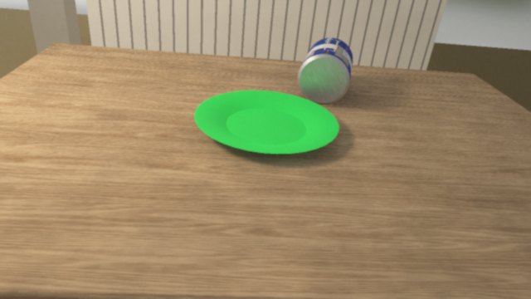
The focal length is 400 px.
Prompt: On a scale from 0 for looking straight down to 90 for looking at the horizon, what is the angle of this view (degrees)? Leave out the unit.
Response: 61

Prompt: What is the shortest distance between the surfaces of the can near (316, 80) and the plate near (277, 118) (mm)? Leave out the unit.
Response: 19

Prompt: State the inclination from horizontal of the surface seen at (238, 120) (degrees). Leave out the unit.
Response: 0

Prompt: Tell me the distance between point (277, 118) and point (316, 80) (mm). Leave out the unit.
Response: 92

